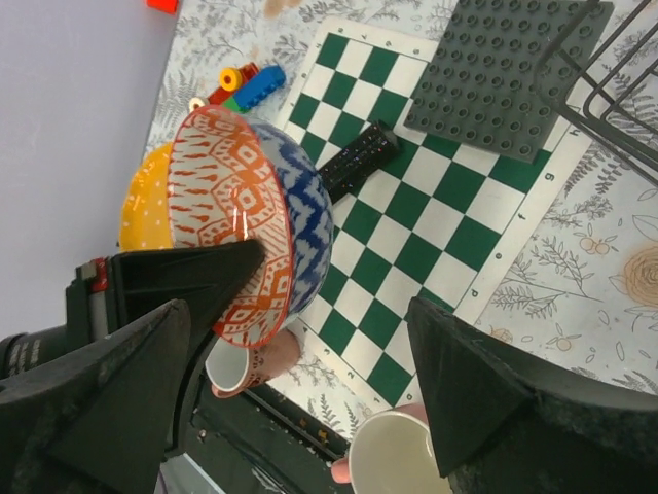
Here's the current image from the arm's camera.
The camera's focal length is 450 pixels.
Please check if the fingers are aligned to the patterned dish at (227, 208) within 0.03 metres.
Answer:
No
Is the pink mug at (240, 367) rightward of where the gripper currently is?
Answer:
No
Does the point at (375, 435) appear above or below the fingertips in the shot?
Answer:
Below
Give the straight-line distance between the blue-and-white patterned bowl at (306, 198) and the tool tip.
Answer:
0.051 metres
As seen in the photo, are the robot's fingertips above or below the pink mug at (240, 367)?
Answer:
Above
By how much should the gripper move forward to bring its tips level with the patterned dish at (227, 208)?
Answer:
0.105 metres
